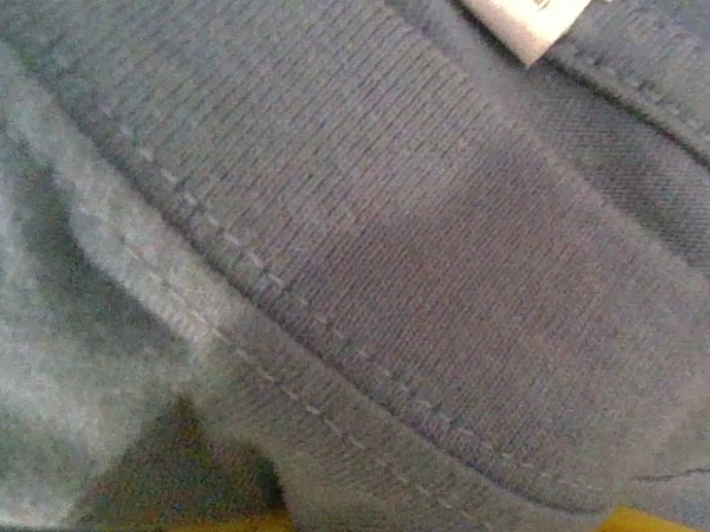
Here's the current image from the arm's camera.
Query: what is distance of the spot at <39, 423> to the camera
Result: 3.1 in
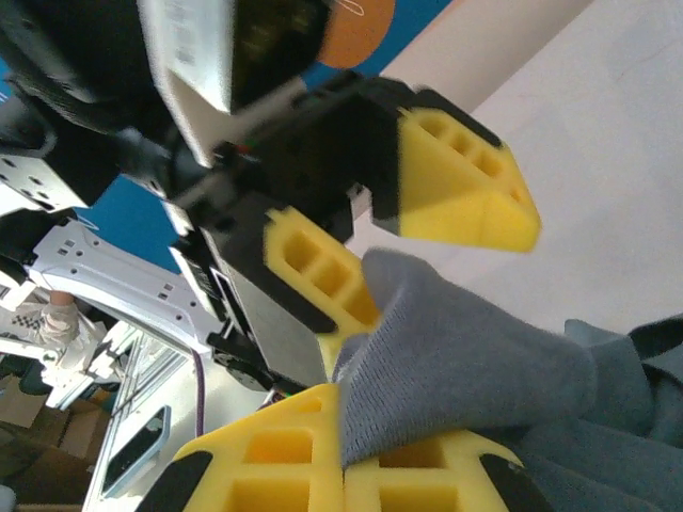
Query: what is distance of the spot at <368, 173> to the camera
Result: 7.0 in
